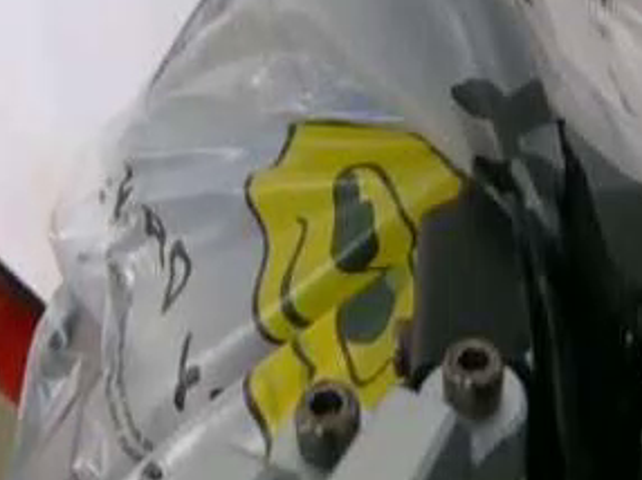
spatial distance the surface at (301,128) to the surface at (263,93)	15 mm
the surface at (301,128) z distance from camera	160 mm
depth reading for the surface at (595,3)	395 mm
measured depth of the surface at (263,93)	170 mm
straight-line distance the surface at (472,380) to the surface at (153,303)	112 mm
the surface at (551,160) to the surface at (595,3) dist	317 mm
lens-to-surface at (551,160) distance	116 mm
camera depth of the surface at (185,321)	171 mm
